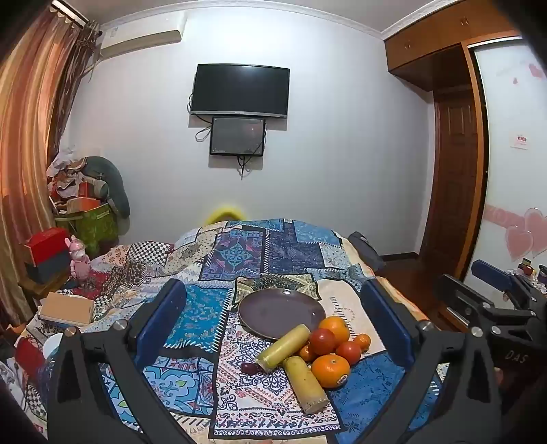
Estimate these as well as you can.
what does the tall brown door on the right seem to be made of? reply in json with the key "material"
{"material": "wood"}

Which of the two, the purple plate at (274, 307) or the sticker at (343, 378), is further from the camera?
The purple plate.

The small dark red fruit at (249, 368) and the black TV at (240, 91): which of them is farther from the lens?
The black TV.

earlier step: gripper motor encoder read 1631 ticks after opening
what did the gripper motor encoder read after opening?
1631 ticks

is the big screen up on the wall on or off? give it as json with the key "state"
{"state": "off"}

Roughly how far is the sticker at (343, 378) from the big orange at (335, 328) in the actual scene?
4.3 inches.

Depth estimate for pixel (357, 258), please.
32.7 inches.

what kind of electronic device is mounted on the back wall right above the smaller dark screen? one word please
tv

